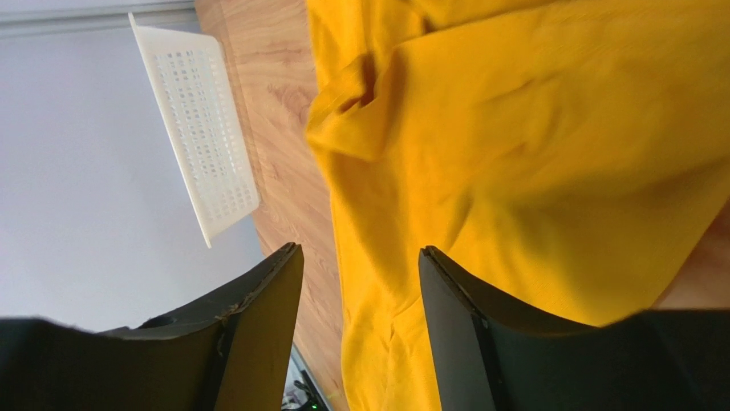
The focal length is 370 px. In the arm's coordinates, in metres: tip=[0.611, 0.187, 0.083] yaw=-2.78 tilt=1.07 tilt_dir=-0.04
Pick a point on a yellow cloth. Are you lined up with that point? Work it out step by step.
Yellow cloth: at (531, 154)
Where the gripper would land if lowered vertically: (476, 204)
Error right in the image ≈ 0.024 m
Error up in the image ≈ 0.034 m
Image right, in the arm's axes = (cos(yaw), sin(yaw)) = (cos(-2.78), sin(-2.78)) = (-0.935, -0.354)
Image up, in the arm's axes = (-sin(yaw), cos(yaw)) = (0.354, -0.935)
Move = error right · image right + error up · image up = 0.024 · (-0.935, -0.354) + 0.034 · (0.354, -0.935) = (-0.010, -0.040) m
New position = tip + move = (0.611, 0.187) + (-0.010, -0.040) = (0.601, 0.147) m
Distance to move = √((-0.010)² + (-0.040)²) = 0.041 m
Lined up (within 0.02 m)? 0.041 ≥ 0.02, so no
